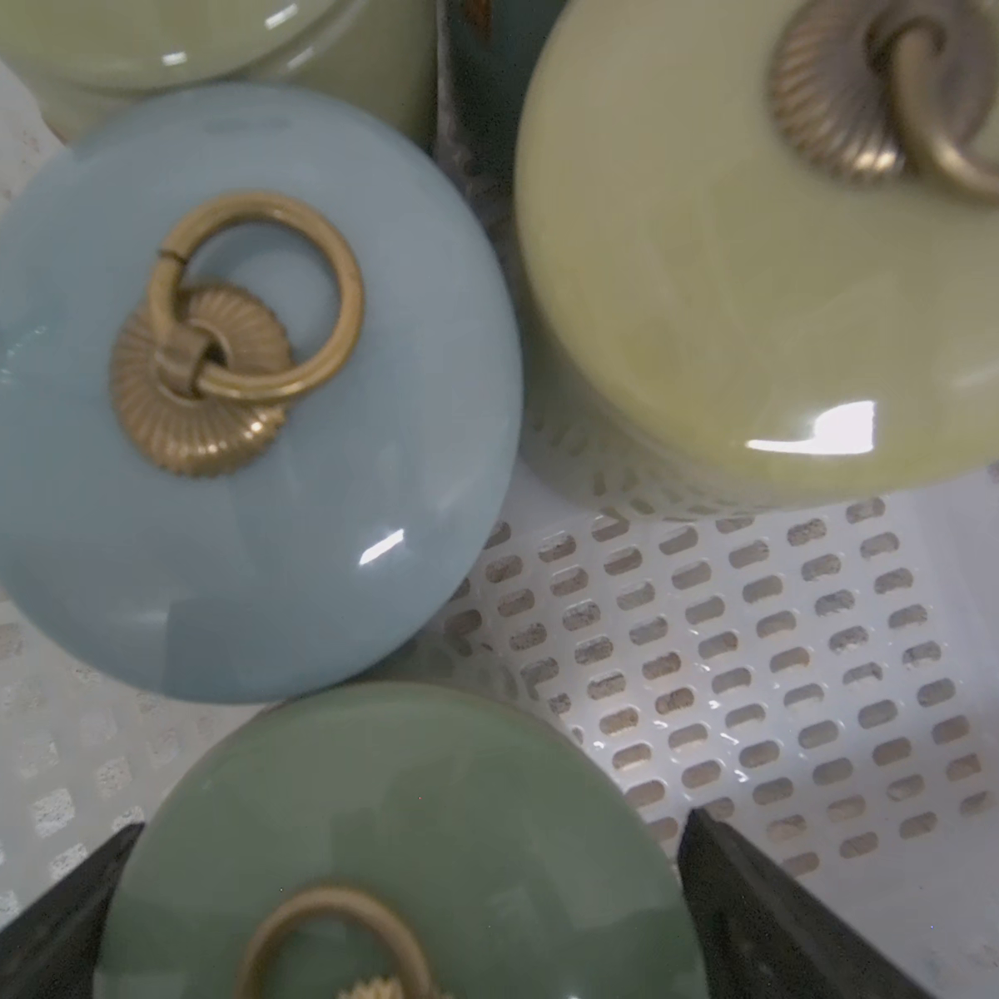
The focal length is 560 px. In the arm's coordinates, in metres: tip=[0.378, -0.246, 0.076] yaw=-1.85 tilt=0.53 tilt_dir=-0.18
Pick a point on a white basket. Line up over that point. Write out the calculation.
White basket: pixel (954, 705)
Spot straight below the gripper: (433, 836)
Offset right in the image ≈ 0.132 m
Offset up in the image ≈ 0.009 m
Image right, in the arm's axes = (cos(yaw), sin(yaw)) = (cos(-1.85), sin(-1.85)) = (-0.276, -0.961)
Image up, in the arm's axes = (-sin(yaw), cos(yaw)) = (0.961, -0.276)
Move = offset right × image right + offset up × image up = 0.132 × (-0.276, -0.961) + 0.009 × (0.961, -0.276) = (-0.028, -0.129) m
Target = tip + move = (0.378, -0.246) + (-0.028, -0.129) = (0.350, -0.375) m
Distance to move = √((-0.028)² + (-0.129)²) = 0.132 m
Lined up before moving (within 0.02 m)? 0.132 ≥ 0.02, so no
